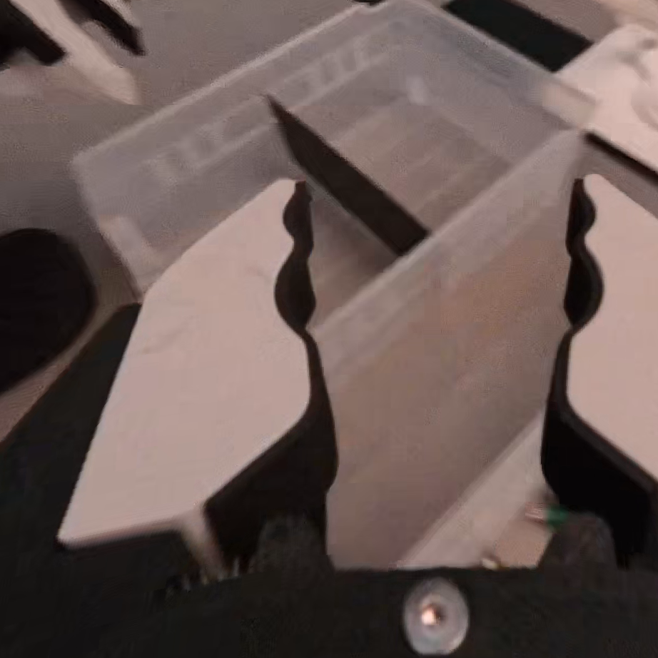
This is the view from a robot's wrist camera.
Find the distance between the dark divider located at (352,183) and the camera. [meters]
0.407
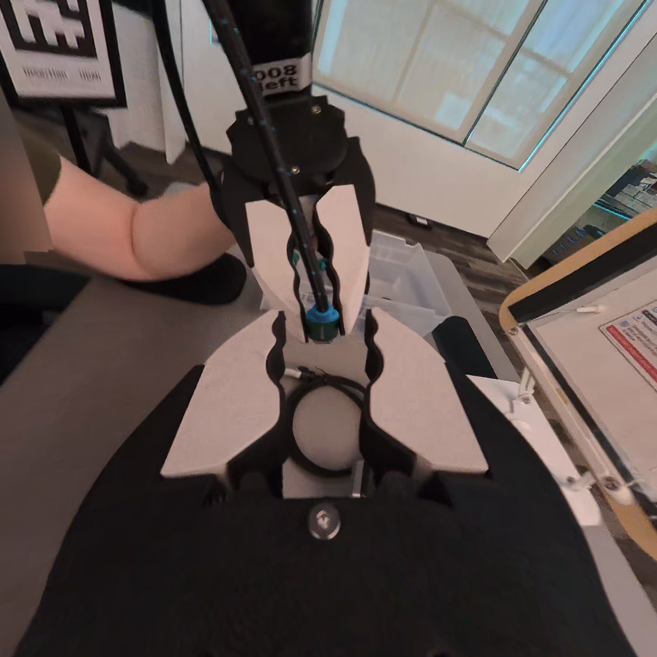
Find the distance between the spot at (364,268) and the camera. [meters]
0.168
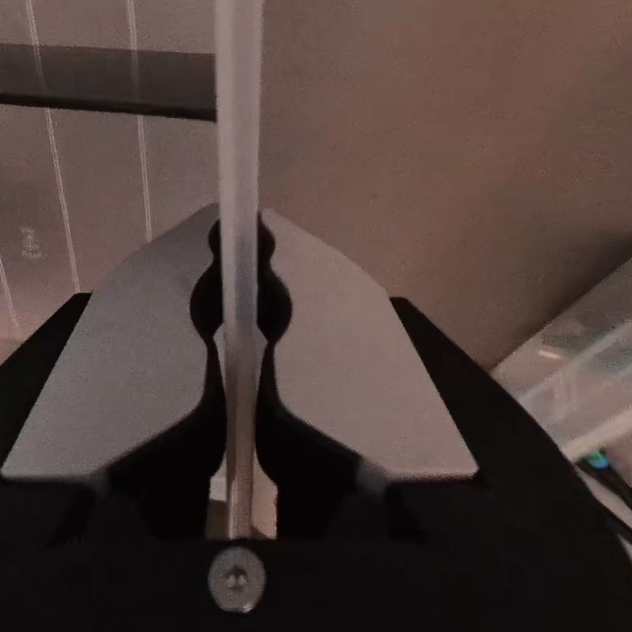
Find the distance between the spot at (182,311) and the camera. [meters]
0.090
